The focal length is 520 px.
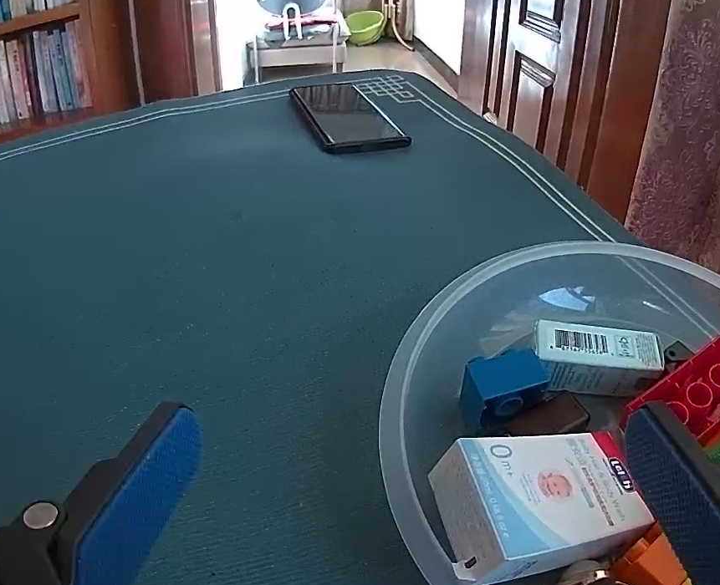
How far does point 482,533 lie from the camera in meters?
0.137

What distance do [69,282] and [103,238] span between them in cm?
4.6

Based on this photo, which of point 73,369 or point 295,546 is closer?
point 295,546

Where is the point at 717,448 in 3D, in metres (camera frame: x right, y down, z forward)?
(0.123, 0.058, 0.143)

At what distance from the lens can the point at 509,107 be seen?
0.964 m

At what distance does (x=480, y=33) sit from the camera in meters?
1.086

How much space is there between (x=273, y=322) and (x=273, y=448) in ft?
0.250

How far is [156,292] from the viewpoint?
0.283 m

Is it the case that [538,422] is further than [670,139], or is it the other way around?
[670,139]

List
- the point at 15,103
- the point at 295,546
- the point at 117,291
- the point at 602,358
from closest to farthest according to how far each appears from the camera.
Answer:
the point at 295,546, the point at 602,358, the point at 117,291, the point at 15,103

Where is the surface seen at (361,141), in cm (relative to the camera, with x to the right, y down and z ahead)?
(0.0, -12.4, 41.2)

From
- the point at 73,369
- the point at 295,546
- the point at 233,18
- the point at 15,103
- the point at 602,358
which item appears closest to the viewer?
the point at 295,546

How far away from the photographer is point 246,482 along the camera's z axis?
19.7 cm

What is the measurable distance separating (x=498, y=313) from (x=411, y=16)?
4.332 m

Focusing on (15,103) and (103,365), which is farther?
(15,103)

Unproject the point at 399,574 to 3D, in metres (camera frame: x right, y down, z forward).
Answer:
(0.012, 0.103, 0.168)

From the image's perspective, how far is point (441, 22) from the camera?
3.388 m

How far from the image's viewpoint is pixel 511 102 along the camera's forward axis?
0.958 meters

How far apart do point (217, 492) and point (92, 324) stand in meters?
0.131

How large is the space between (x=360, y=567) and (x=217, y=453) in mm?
78

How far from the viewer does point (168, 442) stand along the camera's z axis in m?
0.097

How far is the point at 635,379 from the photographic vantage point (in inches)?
8.10

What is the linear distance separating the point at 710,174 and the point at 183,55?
1139mm
